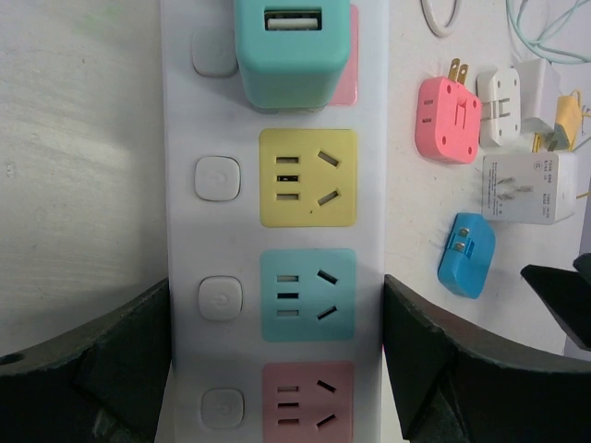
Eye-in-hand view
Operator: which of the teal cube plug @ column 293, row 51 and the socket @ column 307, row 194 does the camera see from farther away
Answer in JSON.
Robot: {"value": "socket"}
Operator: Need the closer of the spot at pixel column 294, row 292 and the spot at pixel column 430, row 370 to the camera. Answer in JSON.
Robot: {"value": "spot at pixel column 430, row 370"}
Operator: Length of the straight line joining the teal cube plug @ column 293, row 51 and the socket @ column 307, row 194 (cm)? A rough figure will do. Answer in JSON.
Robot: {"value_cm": 5}
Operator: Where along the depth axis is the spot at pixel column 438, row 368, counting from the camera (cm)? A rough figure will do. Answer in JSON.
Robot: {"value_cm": 9}
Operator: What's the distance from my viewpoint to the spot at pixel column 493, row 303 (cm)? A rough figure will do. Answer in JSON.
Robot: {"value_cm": 37}
